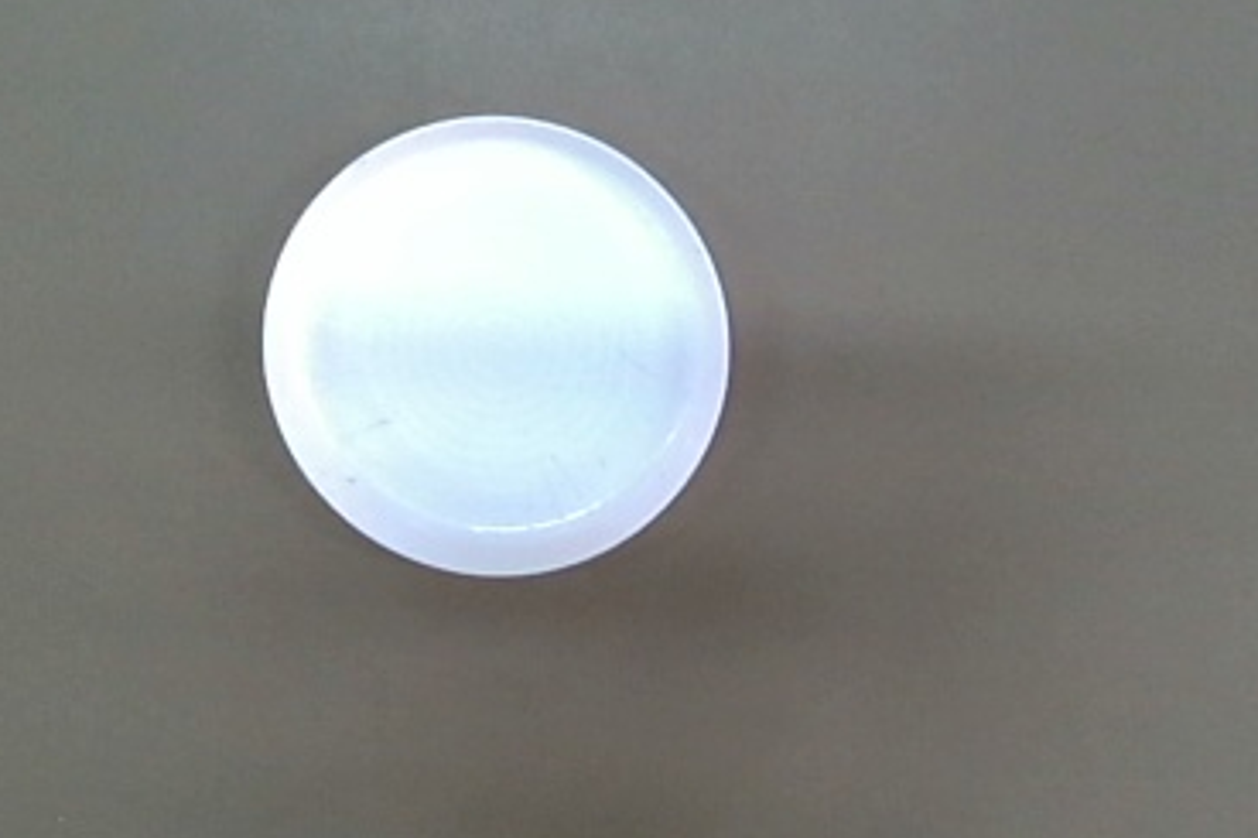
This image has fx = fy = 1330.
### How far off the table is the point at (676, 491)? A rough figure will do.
Its height is 2 cm.

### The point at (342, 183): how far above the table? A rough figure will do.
Its height is 2 cm.

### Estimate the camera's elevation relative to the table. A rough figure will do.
It's 54 cm up.

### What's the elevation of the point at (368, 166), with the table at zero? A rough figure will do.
It's 2 cm up.

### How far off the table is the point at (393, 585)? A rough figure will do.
Its height is 0 cm.

